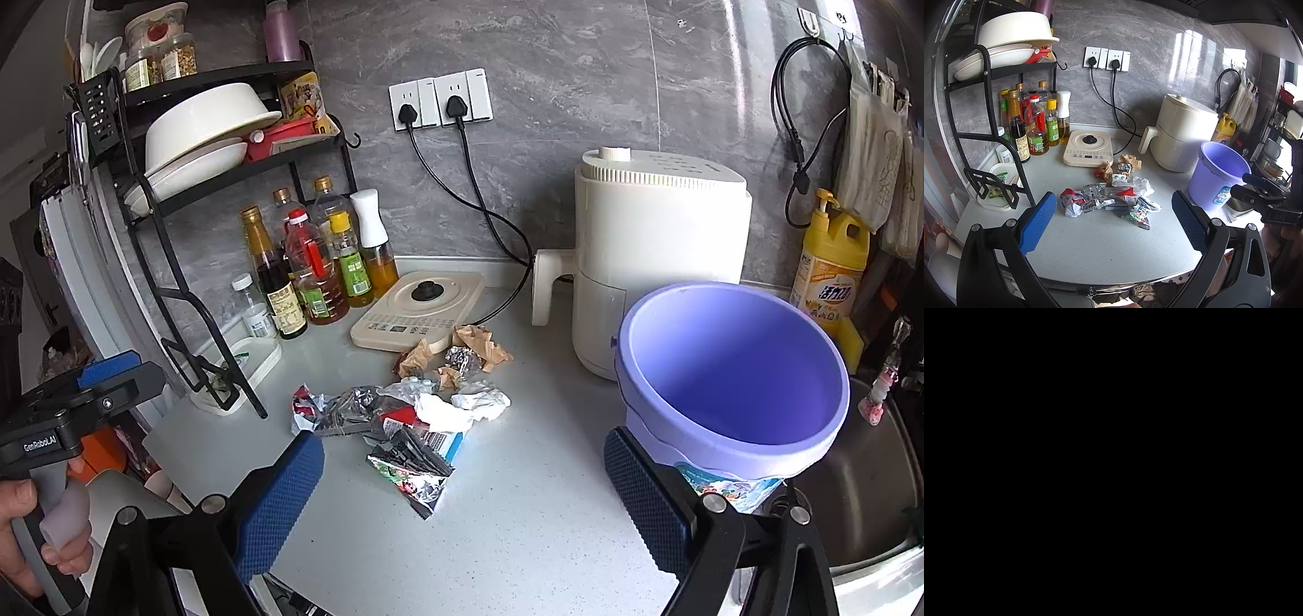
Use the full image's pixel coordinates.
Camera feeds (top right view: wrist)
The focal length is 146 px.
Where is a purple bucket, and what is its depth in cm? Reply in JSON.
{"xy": [1220, 175], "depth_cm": 28.4}
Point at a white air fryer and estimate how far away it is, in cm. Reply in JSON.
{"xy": [1182, 135], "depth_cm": 43.1}
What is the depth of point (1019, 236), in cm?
5.8
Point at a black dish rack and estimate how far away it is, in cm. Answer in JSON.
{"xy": [992, 119], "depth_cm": 17.9}
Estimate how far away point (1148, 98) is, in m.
0.58
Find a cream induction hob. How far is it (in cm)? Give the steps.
Pixel: (1088, 149)
Edges: (1066, 147), (1112, 150)
Size in the image = √((1112 − 1066)² + (150 − 147)²) = 46 px
Physical size ≈ 16.9 cm
Depth = focal length × physical size ÷ size in the image = 146 × 16.9 ÷ 46 = 53.6 cm
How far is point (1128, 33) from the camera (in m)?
0.42
